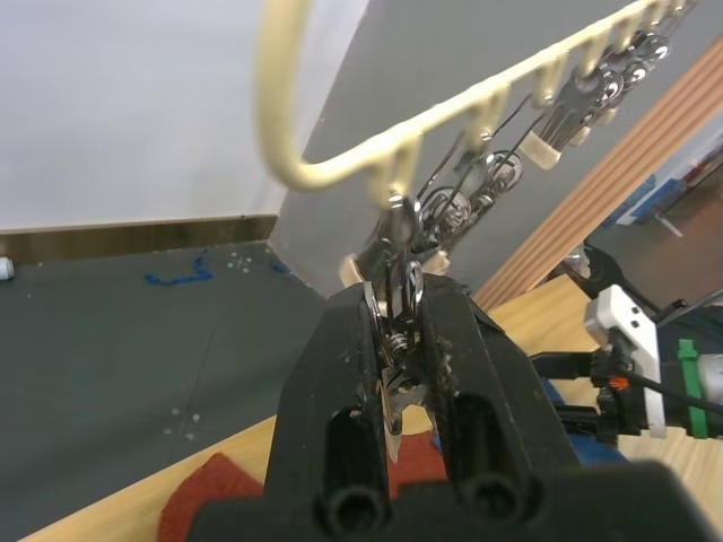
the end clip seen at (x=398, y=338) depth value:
9.4 cm
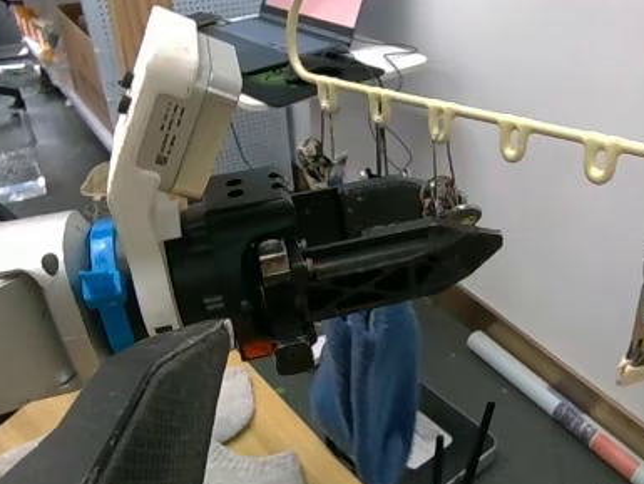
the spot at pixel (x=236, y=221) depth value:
21.6 cm
